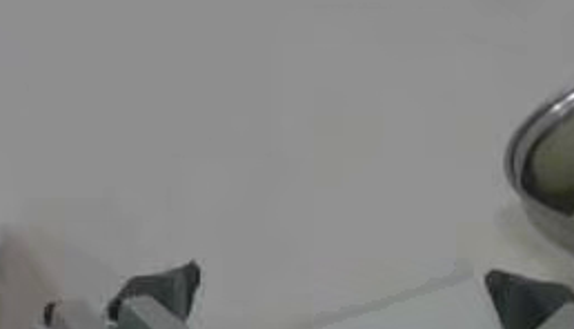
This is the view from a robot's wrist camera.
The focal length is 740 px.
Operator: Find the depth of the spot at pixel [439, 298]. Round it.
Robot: 70 centimeters
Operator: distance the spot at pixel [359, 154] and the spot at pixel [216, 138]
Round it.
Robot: 13 centimeters
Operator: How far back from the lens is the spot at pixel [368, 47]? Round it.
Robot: 66 centimeters
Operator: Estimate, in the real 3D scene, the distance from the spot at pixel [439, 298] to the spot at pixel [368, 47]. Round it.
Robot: 25 centimeters
